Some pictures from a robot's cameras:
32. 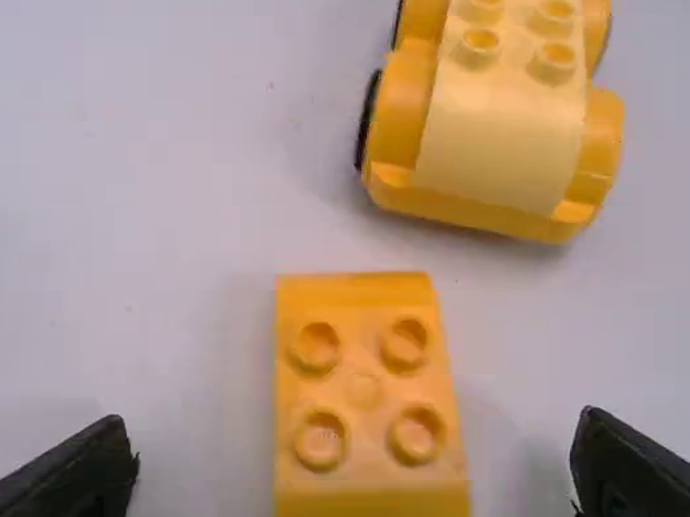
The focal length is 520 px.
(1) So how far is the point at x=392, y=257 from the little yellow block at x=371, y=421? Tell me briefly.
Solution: Somewhere around 2.0 inches.
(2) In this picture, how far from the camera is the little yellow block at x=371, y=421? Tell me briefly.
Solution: 3.4 inches.
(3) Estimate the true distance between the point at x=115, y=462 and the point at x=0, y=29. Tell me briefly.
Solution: Approximately 5.9 inches.
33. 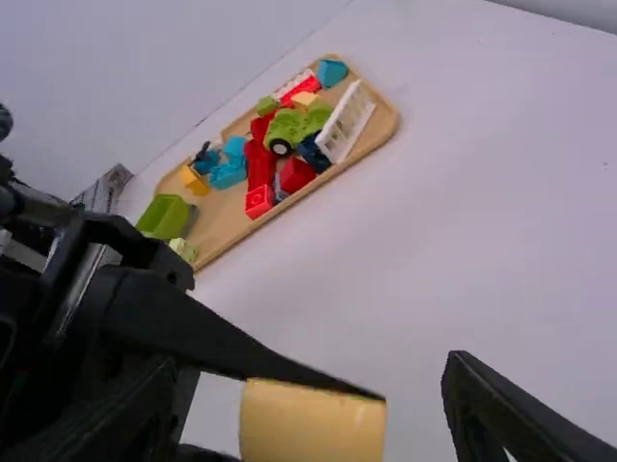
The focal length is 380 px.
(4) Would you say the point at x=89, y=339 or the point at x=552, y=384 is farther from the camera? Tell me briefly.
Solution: The point at x=552, y=384, I'd say.
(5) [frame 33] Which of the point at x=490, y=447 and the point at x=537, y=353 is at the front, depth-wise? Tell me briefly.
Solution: The nearer one is the point at x=490, y=447.
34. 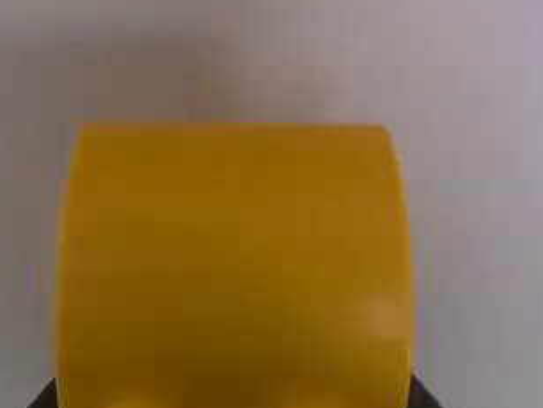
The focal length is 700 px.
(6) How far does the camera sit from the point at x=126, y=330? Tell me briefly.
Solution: It's about 2.6 inches away.
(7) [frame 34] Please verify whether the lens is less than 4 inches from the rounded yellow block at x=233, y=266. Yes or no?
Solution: yes
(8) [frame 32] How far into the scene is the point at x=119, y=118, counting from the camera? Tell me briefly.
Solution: Roughly 5.8 inches from the viewpoint.
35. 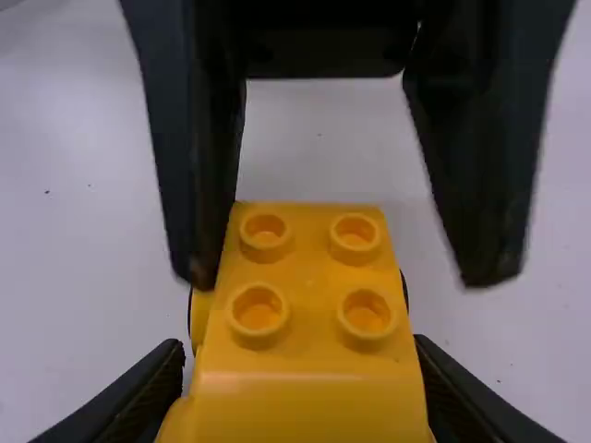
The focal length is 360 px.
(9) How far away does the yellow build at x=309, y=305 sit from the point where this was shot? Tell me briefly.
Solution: Approximately 2.4 inches.
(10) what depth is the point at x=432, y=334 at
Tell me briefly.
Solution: Maybe 4.7 inches.
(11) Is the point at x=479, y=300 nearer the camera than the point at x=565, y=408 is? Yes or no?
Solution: no
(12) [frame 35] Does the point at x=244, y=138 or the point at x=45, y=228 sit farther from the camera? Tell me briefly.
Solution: The point at x=244, y=138 is deeper.
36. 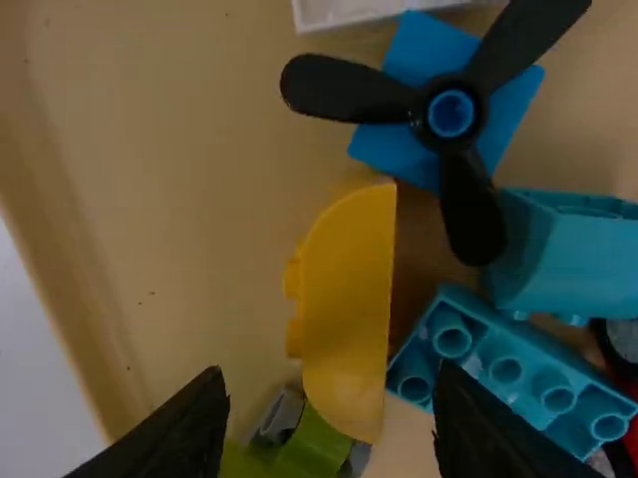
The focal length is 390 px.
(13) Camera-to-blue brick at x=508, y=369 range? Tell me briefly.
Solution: 4.0 inches.
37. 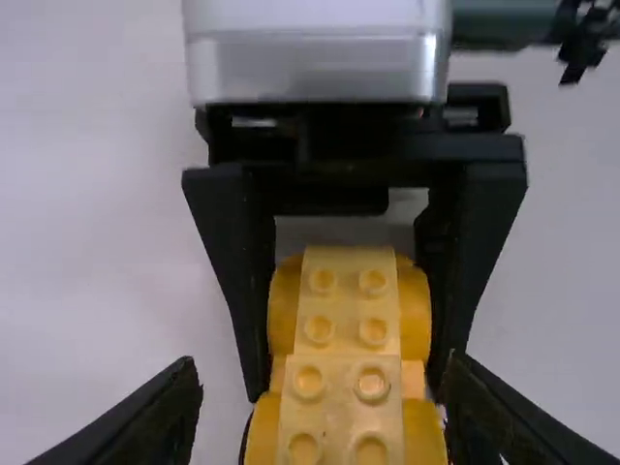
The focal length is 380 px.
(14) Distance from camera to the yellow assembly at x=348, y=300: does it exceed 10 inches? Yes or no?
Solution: no
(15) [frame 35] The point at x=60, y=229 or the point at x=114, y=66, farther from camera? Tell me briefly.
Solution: It would be the point at x=114, y=66.
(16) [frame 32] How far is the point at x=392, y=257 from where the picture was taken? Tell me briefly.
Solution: Somewhere near 5.1 inches.
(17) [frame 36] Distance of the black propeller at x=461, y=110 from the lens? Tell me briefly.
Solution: The camera is 3.0 inches from the black propeller at x=461, y=110.
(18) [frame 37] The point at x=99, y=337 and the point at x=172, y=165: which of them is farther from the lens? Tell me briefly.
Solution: The point at x=172, y=165 is the farther one.
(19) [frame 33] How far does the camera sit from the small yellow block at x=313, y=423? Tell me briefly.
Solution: 3.3 inches, roughly.
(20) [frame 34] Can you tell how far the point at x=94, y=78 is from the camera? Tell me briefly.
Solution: Close to 3.4 inches.
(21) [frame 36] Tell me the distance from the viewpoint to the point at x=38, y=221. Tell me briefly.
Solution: It's about 4.5 inches away.
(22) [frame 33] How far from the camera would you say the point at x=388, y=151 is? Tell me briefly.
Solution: I'd estimate 16.3 inches.
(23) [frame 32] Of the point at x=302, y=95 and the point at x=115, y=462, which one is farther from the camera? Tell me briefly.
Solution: The point at x=302, y=95 is deeper.
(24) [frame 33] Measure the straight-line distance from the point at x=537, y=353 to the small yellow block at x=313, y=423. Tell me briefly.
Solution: 8.3 inches or so.
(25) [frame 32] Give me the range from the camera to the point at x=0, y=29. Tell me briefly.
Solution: 6.5 inches, roughly.
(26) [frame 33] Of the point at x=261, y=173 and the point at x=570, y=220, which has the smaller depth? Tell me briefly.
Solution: the point at x=570, y=220
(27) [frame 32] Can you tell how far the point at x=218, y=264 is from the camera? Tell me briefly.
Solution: 5.0 inches or so.
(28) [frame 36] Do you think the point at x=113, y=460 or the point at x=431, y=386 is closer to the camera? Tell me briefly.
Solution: The point at x=113, y=460 is nearer the lens.
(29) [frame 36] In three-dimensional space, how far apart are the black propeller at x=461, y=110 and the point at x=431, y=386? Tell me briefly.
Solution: ~2.7 inches
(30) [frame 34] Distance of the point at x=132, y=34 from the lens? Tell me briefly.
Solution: Roughly 3.3 inches from the viewpoint.
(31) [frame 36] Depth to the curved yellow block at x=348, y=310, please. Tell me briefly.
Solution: Its depth is about 3.4 inches.
